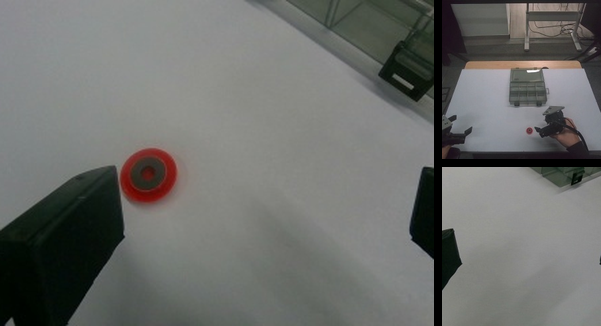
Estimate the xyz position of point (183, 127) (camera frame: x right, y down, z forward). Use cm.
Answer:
(-1.9, -2.1, 17.0)

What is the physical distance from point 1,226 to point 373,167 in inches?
7.70

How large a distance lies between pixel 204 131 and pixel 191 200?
4.0 centimetres

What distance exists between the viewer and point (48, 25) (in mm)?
210

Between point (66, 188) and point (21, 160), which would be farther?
point (21, 160)

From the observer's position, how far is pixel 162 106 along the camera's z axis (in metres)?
0.177

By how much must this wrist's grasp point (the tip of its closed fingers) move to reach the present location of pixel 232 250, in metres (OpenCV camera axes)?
(-0.009, 0.036, 0.030)

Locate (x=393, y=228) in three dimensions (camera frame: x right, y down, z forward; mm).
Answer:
(86, 32, 138)

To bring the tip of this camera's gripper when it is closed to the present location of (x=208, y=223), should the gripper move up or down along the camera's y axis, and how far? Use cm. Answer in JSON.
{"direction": "down", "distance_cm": 2.4}

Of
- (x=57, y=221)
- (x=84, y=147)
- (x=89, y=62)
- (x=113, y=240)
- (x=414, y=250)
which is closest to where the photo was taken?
(x=57, y=221)

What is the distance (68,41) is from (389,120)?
0.685ft

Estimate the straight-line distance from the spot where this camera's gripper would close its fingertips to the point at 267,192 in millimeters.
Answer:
42

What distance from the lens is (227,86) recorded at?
178 mm

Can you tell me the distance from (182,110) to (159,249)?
0.257 feet

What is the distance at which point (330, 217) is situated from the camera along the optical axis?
0.143 meters

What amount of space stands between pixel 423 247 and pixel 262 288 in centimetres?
7.2

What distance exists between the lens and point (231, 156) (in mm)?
160

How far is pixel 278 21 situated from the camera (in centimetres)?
19.3

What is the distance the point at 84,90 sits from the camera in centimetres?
18.6

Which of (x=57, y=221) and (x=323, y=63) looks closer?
(x=57, y=221)

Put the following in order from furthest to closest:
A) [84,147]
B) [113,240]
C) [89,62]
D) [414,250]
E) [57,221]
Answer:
[89,62]
[84,147]
[414,250]
[113,240]
[57,221]

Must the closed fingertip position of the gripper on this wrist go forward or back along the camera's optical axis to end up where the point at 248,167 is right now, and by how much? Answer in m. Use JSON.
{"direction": "forward", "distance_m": 0.046}

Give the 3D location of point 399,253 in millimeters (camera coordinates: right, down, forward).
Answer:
(86, 43, 134)

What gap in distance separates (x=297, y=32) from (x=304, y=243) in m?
0.134

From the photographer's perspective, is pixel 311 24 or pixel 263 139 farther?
pixel 311 24

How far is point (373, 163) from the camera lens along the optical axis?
151mm

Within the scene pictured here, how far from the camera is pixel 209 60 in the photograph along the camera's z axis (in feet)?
0.611
